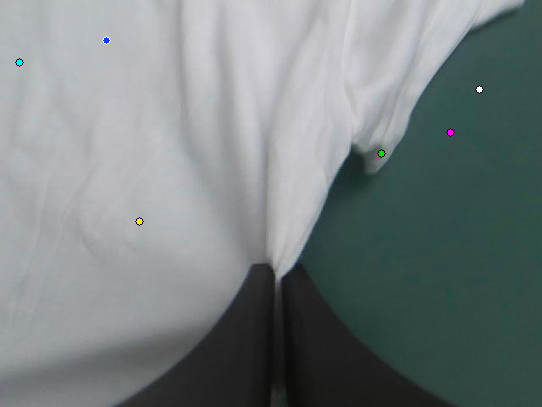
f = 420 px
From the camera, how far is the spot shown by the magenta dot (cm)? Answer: 26.1 cm.
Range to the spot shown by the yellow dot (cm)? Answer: 24.4 cm.
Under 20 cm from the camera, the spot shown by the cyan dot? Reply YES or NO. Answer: NO.
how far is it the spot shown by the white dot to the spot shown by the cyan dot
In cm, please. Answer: 29.7 cm.
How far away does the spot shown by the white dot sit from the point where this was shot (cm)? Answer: 26.6 cm.
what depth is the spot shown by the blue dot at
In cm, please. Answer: 28.0 cm.
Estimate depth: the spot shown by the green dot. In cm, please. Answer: 25.4 cm.
